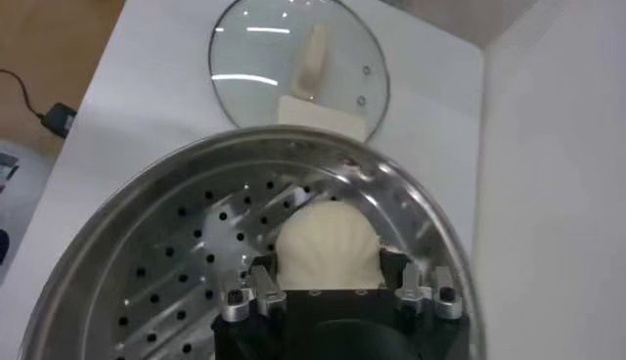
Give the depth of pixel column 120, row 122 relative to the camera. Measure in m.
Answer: Roughly 0.407 m from the viewpoint.
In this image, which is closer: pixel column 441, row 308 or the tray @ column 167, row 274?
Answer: Pixel column 441, row 308 is closest.
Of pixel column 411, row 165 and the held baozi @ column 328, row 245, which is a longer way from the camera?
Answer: Pixel column 411, row 165 is the farther one.
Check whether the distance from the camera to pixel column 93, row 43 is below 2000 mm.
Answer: yes
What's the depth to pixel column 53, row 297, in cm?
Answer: Depth: 17.4 cm.
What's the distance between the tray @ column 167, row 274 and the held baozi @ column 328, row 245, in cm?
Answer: approx 13.4 cm
